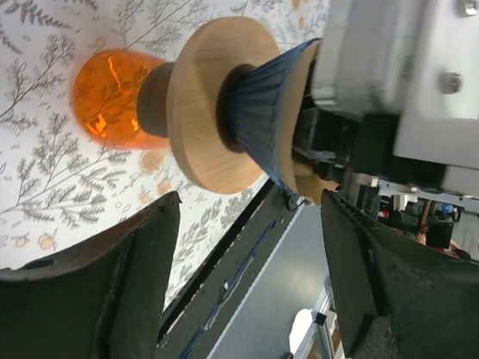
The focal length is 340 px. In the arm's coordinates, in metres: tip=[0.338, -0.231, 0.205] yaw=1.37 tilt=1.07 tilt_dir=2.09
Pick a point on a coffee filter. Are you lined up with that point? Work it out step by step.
Coffee filter: at (299, 91)
Where the gripper would land if it went straight down: (43, 141)
Offset right in the picture ~ 0.037 m
Offset up in the picture ~ 0.044 m
Picture right, in the arm's axes = (cos(yaw), sin(yaw)) = (cos(1.37), sin(1.37)) = (0.199, 0.980)
Picture up, in the arm's axes = (-sin(yaw), cos(yaw)) = (-0.980, 0.199)
Move = offset right * picture right + offset up * picture up = 0.037 * (0.199, 0.980) + 0.044 * (-0.980, 0.199) = (-0.036, 0.045) m
Goal = tip + move = (0.338, -0.231) + (-0.036, 0.045) = (0.302, -0.186) m
Length of the move = sqrt((-0.036)**2 + 0.045**2) = 0.058 m
Lined up (within 0.02 m)? 0.058 >= 0.02, so no
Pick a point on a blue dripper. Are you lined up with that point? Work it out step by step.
Blue dripper: at (261, 112)
Where the gripper would land if it went straight down: (43, 141)
Offset right in the picture ~ 0.037 m
Offset up in the picture ~ 0.032 m
Picture right, in the arm's axes = (cos(yaw), sin(yaw)) = (cos(1.37), sin(1.37)) = (0.199, 0.980)
Picture up, in the arm's axes = (-sin(yaw), cos(yaw)) = (-0.980, 0.199)
Move = offset right * picture right + offset up * picture up = 0.037 * (0.199, 0.980) + 0.032 * (-0.980, 0.199) = (-0.024, 0.043) m
Goal = tip + move = (0.338, -0.231) + (-0.024, 0.043) = (0.314, -0.188) m
Length of the move = sqrt((-0.024)**2 + 0.043**2) = 0.049 m
Lined up (within 0.02 m)? 0.049 >= 0.02, so no
